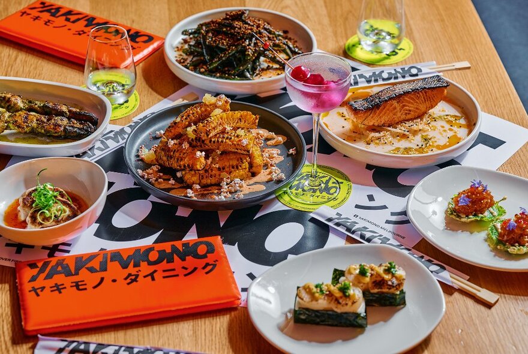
What is the length of the orange menu @ (126, 285) at its widest or tallest, whichever is longer? (in millimeters) Tell me briefly. 244 mm or so.
So which is larger, the yellow-green coaster @ (332, 203) or else the wine glass @ (317, 102)? Answer in a sentence. The wine glass is bigger.
How far do you reckon the wine glass @ (317, 102) is from the white ceramic bowl @ (415, 159)? (in millimeters) Tell me briefly. Close to 166 mm.
What's the depth to the orange menu @ (126, 285)? (in millimeters) Tell me briefly. Estimated at 988 mm.
